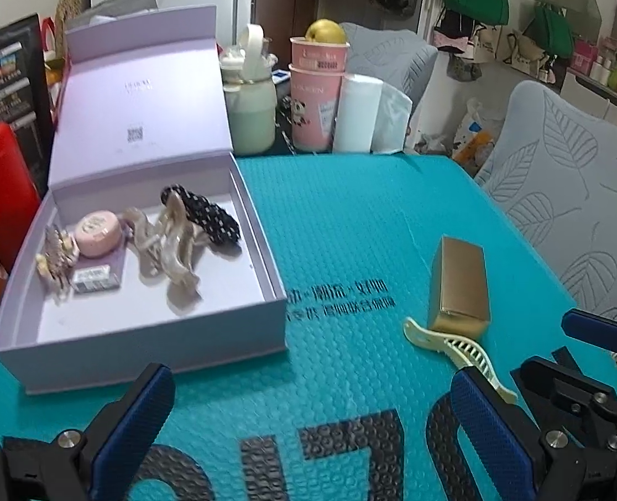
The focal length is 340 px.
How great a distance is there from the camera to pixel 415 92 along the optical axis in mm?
593

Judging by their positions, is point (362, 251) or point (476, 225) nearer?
point (362, 251)

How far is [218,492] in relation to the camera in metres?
0.16

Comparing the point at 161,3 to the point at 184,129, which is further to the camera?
the point at 161,3

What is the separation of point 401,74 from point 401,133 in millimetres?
235

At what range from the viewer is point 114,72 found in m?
0.36

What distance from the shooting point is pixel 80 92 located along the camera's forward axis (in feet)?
1.11

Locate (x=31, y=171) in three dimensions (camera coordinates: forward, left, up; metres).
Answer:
(0.322, 0.358, 0.109)

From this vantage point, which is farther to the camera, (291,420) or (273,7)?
(273,7)

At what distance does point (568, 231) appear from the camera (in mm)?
382

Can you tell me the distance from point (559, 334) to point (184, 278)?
358 mm

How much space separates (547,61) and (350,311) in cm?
258.7

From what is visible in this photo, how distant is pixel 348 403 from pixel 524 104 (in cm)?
54.9

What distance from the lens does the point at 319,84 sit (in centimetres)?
44.1

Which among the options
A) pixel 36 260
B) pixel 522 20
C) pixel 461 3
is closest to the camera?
pixel 36 260

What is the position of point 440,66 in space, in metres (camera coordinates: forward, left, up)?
(1.755, -0.807, 1.144)

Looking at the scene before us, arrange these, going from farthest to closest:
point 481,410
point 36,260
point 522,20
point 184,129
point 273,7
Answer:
point 273,7 > point 522,20 > point 184,129 > point 36,260 > point 481,410

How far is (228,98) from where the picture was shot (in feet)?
1.36

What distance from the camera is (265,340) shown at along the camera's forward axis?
0.761ft

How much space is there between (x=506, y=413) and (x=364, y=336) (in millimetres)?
189

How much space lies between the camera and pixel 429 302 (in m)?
0.29

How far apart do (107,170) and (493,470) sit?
39.9 centimetres

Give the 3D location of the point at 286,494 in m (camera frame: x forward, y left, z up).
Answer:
(0.167, 0.013, -0.147)
